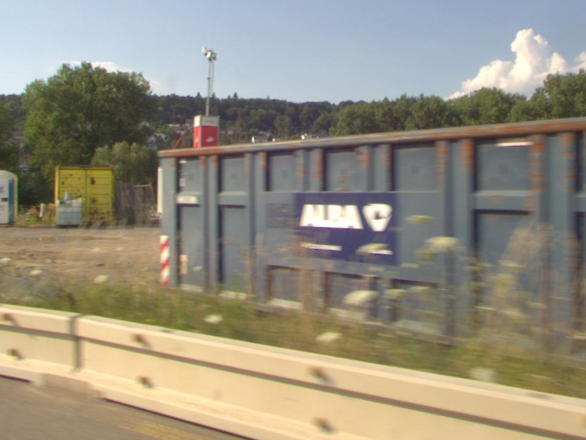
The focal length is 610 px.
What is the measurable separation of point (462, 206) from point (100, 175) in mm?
24345

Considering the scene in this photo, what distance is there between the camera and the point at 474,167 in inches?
230

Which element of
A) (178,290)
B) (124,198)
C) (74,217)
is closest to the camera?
(178,290)

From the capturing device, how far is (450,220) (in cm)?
603

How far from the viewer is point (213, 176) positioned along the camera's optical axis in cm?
857

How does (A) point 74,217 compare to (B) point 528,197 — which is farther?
(A) point 74,217

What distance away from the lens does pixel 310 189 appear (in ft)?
23.9

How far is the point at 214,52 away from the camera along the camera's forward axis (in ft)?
101

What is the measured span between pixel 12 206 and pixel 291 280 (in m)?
22.2

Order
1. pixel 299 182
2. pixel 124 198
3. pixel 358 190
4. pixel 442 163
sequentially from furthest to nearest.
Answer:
pixel 124 198 > pixel 299 182 > pixel 358 190 > pixel 442 163

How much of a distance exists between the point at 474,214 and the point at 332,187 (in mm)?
1813

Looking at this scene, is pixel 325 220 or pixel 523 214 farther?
pixel 325 220

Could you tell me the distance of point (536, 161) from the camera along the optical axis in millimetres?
5400

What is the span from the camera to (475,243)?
5883mm

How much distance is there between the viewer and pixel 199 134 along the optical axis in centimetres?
3013

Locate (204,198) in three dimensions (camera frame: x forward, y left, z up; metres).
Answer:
(8.67, 1.24, 0.29)

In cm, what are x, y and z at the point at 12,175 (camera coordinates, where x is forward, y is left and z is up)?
(2633, 1203, 185)

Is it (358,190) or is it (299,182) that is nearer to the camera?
(358,190)

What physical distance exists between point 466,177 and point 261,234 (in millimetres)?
2948

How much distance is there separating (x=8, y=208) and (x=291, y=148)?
884 inches

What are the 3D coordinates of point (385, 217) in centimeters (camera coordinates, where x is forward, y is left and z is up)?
(658, -100, 3)

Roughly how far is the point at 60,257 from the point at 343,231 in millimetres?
10159

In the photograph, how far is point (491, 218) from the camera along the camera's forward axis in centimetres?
580
